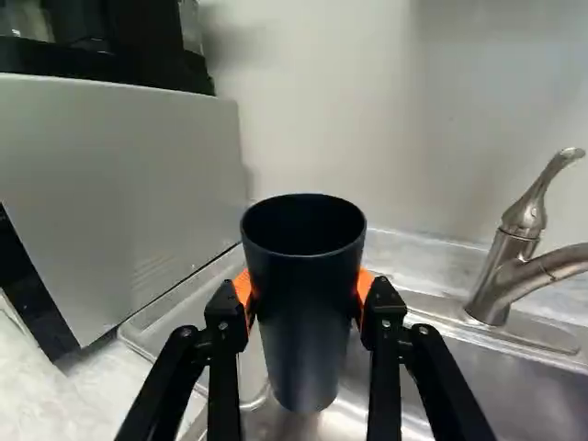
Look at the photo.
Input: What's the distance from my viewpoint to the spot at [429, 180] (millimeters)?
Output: The spot at [429, 180] sits about 406 mm away.
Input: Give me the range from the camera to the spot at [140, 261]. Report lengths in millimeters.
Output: Maybe 309 mm.
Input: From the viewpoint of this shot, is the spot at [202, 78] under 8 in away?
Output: Nope
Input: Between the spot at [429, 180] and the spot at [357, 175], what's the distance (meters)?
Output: ~0.132 m
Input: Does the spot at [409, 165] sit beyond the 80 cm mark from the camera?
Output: Nope
